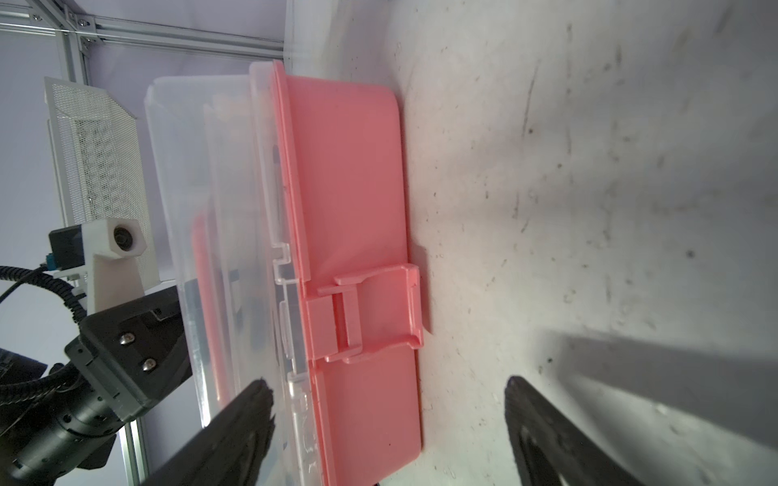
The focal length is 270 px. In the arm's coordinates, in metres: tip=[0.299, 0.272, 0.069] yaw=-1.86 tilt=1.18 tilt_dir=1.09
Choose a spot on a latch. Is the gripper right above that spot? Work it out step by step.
Latch: at (374, 311)
Where the gripper would land: (504, 353)
Offset right in the picture ≈ -0.060 m
Offset up in the picture ≈ -0.005 m, ignoring height (the point only appears above the landing spot because of the viewpoint)
Picture right, in the arm's axes = (cos(yaw), sin(yaw)) = (cos(-1.86), sin(-1.86)) = (-0.285, -0.958)
Picture up, in the arm's axes = (-sin(yaw), cos(yaw)) = (0.958, -0.285)
Move = offset right · picture right + offset up · picture up = -0.060 · (-0.285, -0.958) + (-0.005) · (0.958, -0.285) = (0.012, 0.059) m
Goal = tip + move = (0.299, 0.272) + (0.012, 0.059) = (0.311, 0.331) m
Distance to move = √(0.012² + 0.059²) = 0.060 m
Lined up (within 0.02 m)? 0.060 ≥ 0.02, so no
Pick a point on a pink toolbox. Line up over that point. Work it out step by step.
Pink toolbox: at (349, 168)
Where the gripper would land: (504, 353)
Offset right in the picture ≈ -0.080 m
Offset up in the picture ≈ 0.068 m
Picture right, in the arm's axes = (cos(yaw), sin(yaw)) = (cos(-1.86), sin(-1.86)) = (-0.285, -0.958)
Picture up, in the arm's axes = (-sin(yaw), cos(yaw)) = (0.958, -0.285)
Move = offset right · picture right + offset up · picture up = -0.080 · (-0.285, -0.958) + 0.068 · (0.958, -0.285) = (0.088, 0.057) m
Goal = tip + move = (0.299, 0.272) + (0.088, 0.057) = (0.387, 0.329) m
Distance to move = √(0.088² + 0.057²) = 0.105 m
Lined up before moving (within 0.02 m)? 0.105 ≥ 0.02, so no
